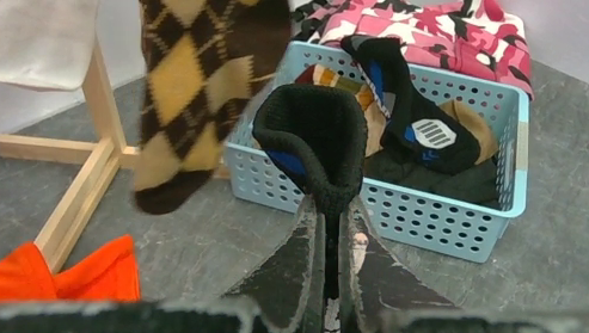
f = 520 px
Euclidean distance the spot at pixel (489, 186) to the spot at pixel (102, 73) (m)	0.401
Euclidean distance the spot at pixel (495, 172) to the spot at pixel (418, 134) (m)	0.089
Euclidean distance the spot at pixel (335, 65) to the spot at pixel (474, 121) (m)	0.183
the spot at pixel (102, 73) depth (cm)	51.8
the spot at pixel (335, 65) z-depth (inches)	25.0
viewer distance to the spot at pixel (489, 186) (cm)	51.0
